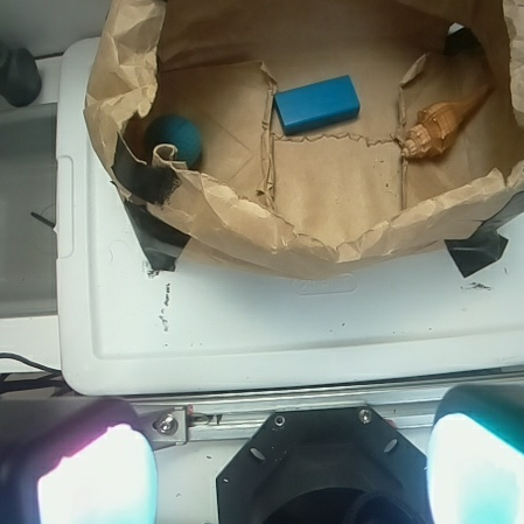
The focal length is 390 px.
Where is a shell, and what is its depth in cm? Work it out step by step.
Position in the image: (435, 131)
Edge pixels: (427, 107), (458, 130)
Span in the image = sqrt((458 - 427)^2 + (130 - 107)^2) = 39 px
Real span: about 2.7 cm
Distance = focal length * real span / span in the image = 390 * 2.7 / 39 = 27.0 cm
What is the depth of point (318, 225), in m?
0.289
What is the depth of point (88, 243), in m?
0.297
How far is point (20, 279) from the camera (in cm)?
30.7
